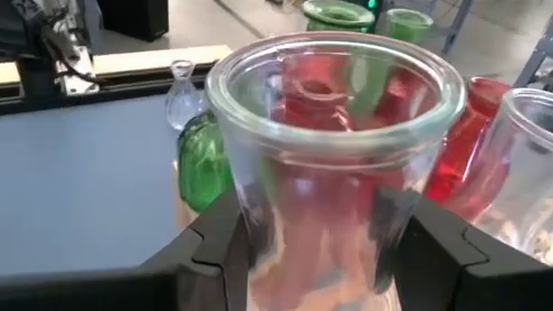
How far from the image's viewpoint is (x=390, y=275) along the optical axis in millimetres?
91

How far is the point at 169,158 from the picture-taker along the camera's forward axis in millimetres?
549

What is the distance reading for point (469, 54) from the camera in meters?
3.540

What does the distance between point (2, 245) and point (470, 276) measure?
0.485m

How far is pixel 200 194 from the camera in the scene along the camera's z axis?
0.839 ft

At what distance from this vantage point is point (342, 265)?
0.080 m

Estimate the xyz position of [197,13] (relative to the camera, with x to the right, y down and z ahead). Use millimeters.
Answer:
(-758, -1350, 3393)

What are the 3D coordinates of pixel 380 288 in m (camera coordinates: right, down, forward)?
(0.025, 0.032, 0.090)

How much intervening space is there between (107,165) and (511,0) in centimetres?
654.3

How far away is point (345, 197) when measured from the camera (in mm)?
67

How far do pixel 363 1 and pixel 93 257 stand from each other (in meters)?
3.442

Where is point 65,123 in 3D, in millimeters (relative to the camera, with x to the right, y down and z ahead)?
(-340, -52, 577)

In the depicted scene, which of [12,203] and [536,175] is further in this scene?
[12,203]

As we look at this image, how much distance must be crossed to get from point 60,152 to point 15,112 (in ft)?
0.455

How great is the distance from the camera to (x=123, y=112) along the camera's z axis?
62.2cm

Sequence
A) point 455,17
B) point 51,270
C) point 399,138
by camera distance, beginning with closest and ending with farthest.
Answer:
point 399,138, point 51,270, point 455,17

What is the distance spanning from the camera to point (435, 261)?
7.3 centimetres

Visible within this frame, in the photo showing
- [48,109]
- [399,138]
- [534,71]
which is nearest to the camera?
[399,138]

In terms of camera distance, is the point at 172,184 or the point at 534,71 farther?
the point at 534,71

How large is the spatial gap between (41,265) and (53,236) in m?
0.038

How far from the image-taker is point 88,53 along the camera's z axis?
747 mm

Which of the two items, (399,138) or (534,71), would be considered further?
(534,71)
